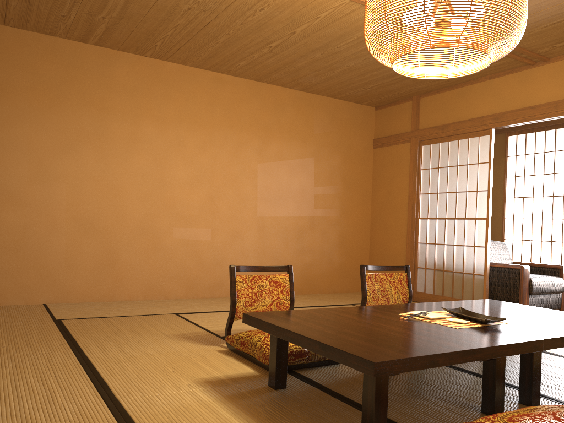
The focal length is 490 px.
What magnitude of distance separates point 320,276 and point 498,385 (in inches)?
159

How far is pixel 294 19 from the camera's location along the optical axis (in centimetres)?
397

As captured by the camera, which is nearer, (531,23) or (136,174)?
(531,23)

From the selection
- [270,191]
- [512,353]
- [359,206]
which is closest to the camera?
[512,353]

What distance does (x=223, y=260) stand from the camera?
18.0 feet

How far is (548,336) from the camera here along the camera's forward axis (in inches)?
88.5

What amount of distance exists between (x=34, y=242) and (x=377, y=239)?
4.05 m

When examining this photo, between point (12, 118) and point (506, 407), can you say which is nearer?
point (506, 407)

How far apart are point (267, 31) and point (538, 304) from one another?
3959 mm

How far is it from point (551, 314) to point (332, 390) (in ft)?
4.82

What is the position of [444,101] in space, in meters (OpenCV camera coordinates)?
(1.87, -1.38, 5.61)

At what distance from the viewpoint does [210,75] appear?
5.38 metres

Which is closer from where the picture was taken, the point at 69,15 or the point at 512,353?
the point at 512,353

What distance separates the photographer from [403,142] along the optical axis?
612 cm

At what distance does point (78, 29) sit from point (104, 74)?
513 mm

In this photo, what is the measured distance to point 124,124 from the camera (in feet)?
16.1

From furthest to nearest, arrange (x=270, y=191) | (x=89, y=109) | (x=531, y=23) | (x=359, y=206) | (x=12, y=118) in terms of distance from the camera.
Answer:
1. (x=359, y=206)
2. (x=270, y=191)
3. (x=89, y=109)
4. (x=12, y=118)
5. (x=531, y=23)

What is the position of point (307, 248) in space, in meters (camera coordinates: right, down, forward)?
(0.31, 0.33, 6.06)

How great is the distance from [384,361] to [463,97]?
446 cm

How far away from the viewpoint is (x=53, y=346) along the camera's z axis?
3053 millimetres

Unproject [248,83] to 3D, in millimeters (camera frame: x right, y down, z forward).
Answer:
(-390, -1580, 5621)

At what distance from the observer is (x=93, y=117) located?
4.75 metres

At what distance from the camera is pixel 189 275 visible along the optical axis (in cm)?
527
